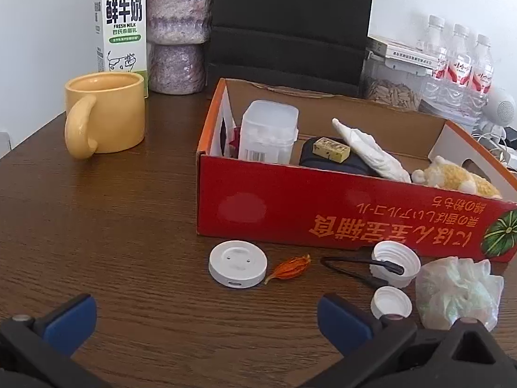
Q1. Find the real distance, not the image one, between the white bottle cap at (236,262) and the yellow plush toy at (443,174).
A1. Around 204 millimetres.

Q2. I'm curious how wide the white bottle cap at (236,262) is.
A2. Around 40 millimetres.

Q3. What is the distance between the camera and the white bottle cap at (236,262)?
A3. Around 238 millimetres.

